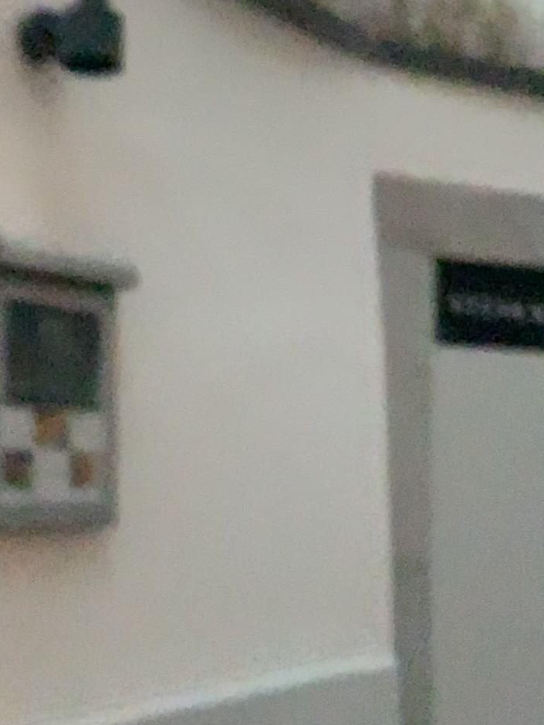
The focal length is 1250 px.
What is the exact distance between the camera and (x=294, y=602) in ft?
10.9

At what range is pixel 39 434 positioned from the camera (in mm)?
2528

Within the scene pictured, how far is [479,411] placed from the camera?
4.03 m

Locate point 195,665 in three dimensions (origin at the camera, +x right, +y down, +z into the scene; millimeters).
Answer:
(-183, 726, 2979)

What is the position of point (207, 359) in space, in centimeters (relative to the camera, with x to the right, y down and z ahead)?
(-16, -1, 310)

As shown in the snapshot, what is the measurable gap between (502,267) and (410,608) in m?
1.17

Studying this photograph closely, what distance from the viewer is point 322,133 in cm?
368

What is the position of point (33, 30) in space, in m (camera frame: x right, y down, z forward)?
(-0.49, -0.68, 2.55)

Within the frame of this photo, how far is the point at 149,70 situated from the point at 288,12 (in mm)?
733

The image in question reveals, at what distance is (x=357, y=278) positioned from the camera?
377cm

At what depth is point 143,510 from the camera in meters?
2.85

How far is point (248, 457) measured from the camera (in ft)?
10.5

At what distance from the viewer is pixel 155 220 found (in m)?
2.98

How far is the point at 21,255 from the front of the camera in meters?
2.54
